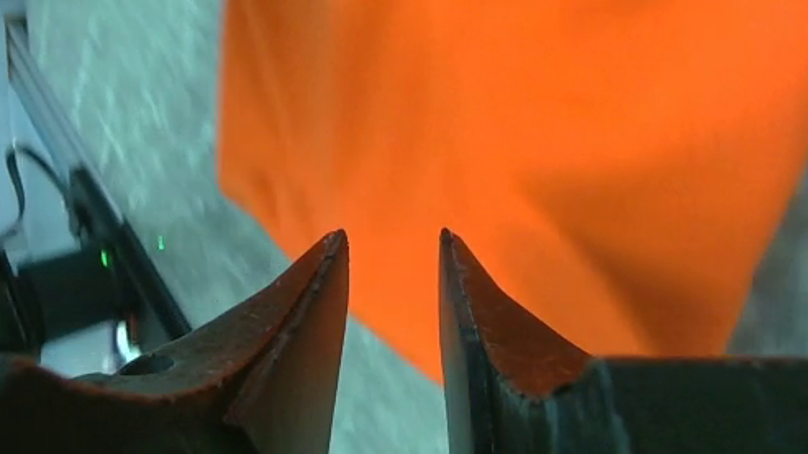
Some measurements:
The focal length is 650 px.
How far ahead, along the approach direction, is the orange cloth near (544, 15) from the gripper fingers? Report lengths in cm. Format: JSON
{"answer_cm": 5.0}
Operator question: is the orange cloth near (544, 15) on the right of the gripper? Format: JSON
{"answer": true}
